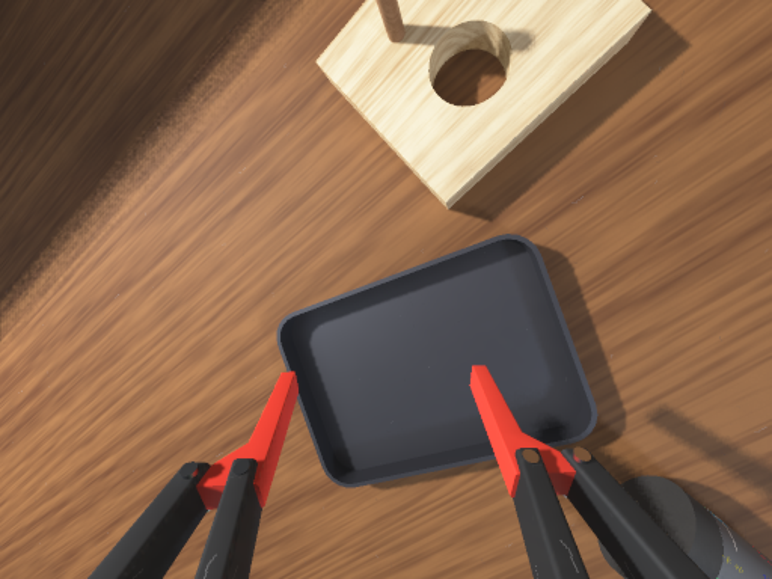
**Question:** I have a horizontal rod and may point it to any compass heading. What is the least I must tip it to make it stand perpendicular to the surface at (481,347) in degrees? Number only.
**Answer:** 90

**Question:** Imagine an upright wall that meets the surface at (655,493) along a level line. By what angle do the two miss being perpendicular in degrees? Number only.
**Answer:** 90

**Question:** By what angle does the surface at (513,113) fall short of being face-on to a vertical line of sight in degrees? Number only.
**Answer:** 0

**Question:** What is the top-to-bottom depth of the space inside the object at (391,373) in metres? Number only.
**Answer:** 0.016

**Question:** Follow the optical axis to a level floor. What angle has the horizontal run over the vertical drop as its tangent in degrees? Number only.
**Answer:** 14

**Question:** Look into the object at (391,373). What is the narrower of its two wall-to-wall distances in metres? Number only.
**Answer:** 0.127

